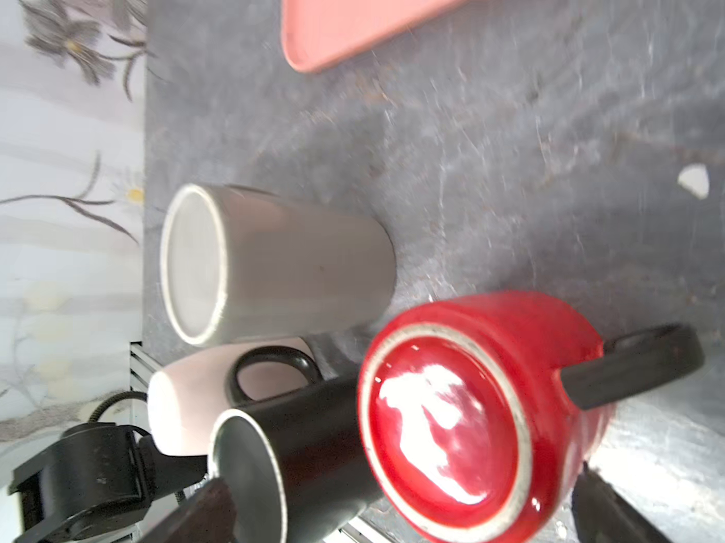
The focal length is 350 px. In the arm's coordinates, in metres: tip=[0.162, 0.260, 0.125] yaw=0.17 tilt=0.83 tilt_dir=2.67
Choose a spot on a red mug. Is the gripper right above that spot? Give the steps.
Red mug: pixel (493, 384)
Spot straight below the gripper: (449, 463)
Gap right in the picture ≈ 0.016 m
Gap up in the picture ≈ 0.027 m
Picture right, in the arm's axes = (cos(yaw), sin(yaw)) = (cos(0.17), sin(0.17)) = (0.986, 0.169)
Picture up, in the arm's axes = (-sin(yaw), cos(yaw)) = (-0.169, 0.986)
Move = gap right * picture right + gap up * picture up = 0.016 * (0.986, 0.169) + 0.027 * (-0.169, 0.986) = (0.011, 0.029) m
Goal = tip + move = (0.162, 0.260) + (0.011, 0.029) = (0.173, 0.289) m
Length of the move = sqrt(0.011^2 + 0.029^2) = 0.031 m
Lined up (within 0.02 m)? 0.031 >= 0.02, so no
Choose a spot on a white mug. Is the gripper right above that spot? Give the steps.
White mug: pixel (186, 397)
Spot straight below the gripper: (449, 463)
Gap right in the picture ≈ -0.191 m
Gap up in the picture ≈ -0.010 m (measured in the arm's xy plane; from this camera angle, the point appears above the landing spot)
Picture right, in the arm's axes = (cos(yaw), sin(yaw)) = (cos(0.17), sin(0.17)) = (0.986, 0.169)
Picture up, in the arm's axes = (-sin(yaw), cos(yaw)) = (-0.169, 0.986)
Move = gap right * picture right + gap up * picture up = -0.191 * (0.986, 0.169) + (-0.010) * (-0.169, 0.986) = (-0.187, -0.042) m
Goal = tip + move = (0.162, 0.260) + (-0.187, -0.042) = (-0.025, 0.218) m
Length of the move = sqrt((-0.187)^2 + (-0.042)^2) = 0.192 m
Lined up (within 0.02 m)? 0.192 >= 0.02, so no
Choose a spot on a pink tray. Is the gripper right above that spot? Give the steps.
Pink tray: pixel (327, 29)
Spot straight below the gripper: (449, 463)
Gap right in the picture ≈ -0.156 m
Gap up in the picture ≈ 0.244 m
Picture right, in the arm's axes = (cos(yaw), sin(yaw)) = (cos(0.17), sin(0.17)) = (0.986, 0.169)
Picture up, in the arm's axes = (-sin(yaw), cos(yaw)) = (-0.169, 0.986)
Move = gap right * picture right + gap up * picture up = -0.156 * (0.986, 0.169) + 0.244 * (-0.169, 0.986) = (-0.195, 0.214) m
Goal = tip + move = (0.162, 0.260) + (-0.195, 0.214) = (-0.033, 0.474) m
Length of the move = sqrt((-0.195)^2 + 0.214^2) = 0.290 m
Lined up (within 0.02 m)? 0.290 >= 0.02, so no
